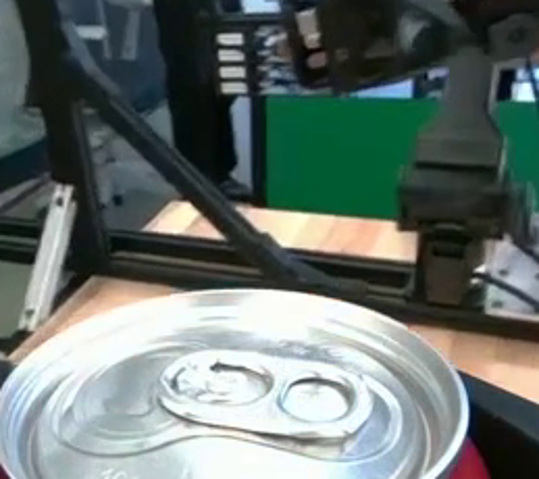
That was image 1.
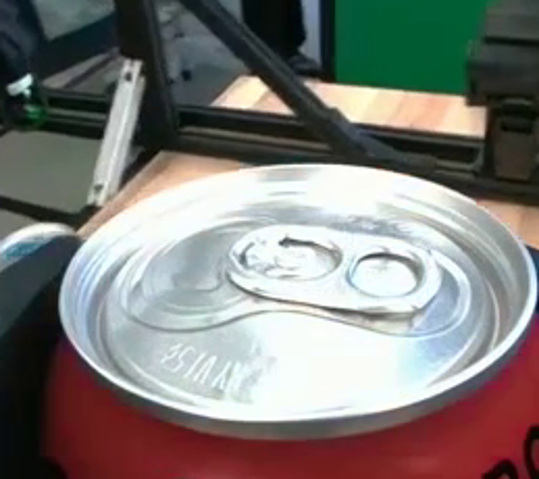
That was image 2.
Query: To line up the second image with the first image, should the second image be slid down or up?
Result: down
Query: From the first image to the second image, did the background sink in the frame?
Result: no
